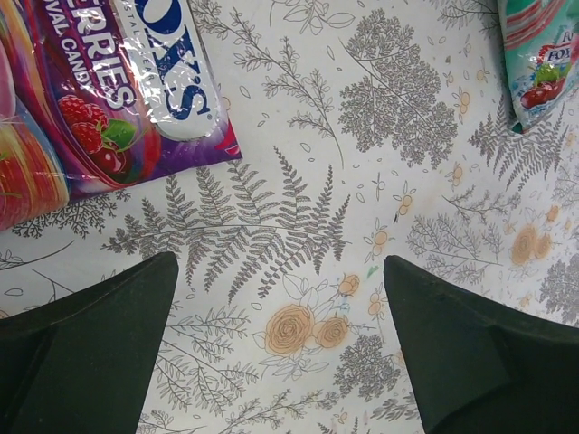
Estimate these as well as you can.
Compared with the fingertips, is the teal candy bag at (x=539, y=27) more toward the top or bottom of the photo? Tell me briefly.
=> The teal candy bag at (x=539, y=27) is nearer the top of the photo than the fingertips.
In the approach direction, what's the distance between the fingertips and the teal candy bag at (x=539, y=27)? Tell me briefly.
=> 19.3 cm in the pointing direction.
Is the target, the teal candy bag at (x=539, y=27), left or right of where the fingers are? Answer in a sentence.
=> It's right for the teal candy bag at (x=539, y=27).
